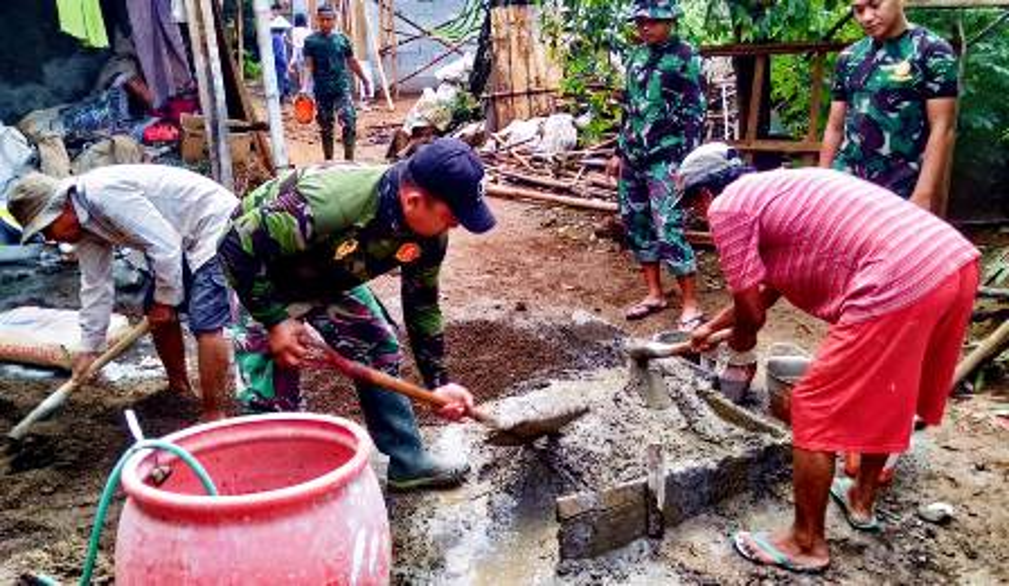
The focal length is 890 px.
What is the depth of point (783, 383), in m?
4.281
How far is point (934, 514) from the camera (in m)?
3.695
